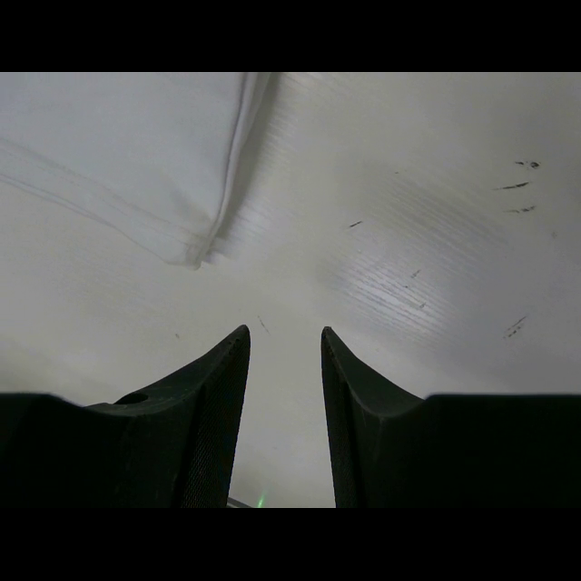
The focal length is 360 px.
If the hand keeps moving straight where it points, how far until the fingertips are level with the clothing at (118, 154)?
4.1 inches
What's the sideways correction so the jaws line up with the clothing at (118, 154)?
3.8 inches left
